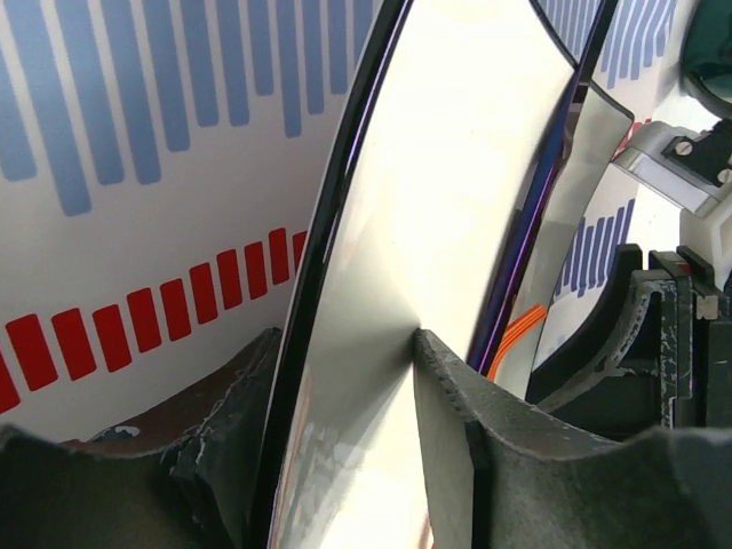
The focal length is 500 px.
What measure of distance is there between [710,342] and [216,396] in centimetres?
21.2

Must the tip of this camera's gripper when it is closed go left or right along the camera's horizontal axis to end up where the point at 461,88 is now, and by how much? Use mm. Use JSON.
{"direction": "right", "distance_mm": 30}

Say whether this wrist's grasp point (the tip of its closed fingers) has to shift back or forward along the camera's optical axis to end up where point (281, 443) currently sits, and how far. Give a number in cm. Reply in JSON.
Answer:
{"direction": "back", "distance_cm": 3.8}

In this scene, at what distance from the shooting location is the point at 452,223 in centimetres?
15.3

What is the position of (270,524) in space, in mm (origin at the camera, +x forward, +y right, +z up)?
(111, -22, -57)

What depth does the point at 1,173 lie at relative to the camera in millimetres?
115

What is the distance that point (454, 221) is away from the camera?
15.3 centimetres

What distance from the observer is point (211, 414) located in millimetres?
83

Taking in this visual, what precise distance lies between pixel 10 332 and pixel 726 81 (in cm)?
42.6

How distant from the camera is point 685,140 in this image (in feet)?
0.71

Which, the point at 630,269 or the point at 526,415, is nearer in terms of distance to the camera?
the point at 526,415

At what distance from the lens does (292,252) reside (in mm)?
191

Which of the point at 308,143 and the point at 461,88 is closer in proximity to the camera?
the point at 461,88

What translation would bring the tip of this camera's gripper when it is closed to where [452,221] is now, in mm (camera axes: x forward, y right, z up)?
(3, 30, 38)

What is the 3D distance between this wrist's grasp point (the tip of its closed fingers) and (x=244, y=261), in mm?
54

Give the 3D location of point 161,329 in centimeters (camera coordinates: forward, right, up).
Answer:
(15.5, -6.4, -1.8)

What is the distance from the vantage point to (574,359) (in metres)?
0.24

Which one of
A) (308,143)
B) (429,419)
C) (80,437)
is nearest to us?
(429,419)

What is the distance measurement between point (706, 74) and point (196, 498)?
1.379ft

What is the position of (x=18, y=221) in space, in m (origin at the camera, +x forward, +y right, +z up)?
(0.119, -0.085, 0.013)

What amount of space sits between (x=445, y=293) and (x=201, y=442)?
0.348ft

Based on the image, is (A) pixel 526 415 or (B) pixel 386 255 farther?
(B) pixel 386 255

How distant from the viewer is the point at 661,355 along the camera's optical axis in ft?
0.72

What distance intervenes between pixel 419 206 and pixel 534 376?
0.15 metres

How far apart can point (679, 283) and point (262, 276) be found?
17.6 centimetres

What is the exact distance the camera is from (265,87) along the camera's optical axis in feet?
0.55

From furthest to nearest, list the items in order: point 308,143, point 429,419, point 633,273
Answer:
point 633,273, point 308,143, point 429,419
